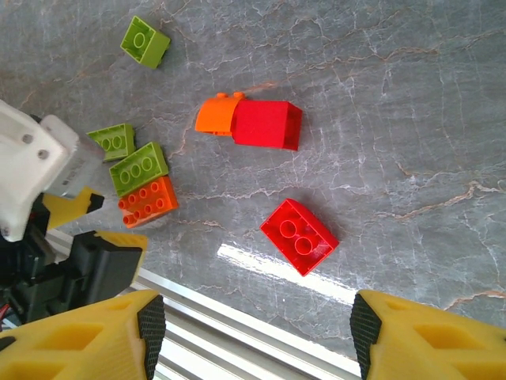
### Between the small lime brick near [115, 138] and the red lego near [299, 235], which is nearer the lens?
The red lego.

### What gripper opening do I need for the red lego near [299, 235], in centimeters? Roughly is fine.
5 centimeters.

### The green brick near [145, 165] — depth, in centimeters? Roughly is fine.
29 centimeters.

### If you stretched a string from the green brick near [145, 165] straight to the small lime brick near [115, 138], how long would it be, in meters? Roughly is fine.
0.05 meters.

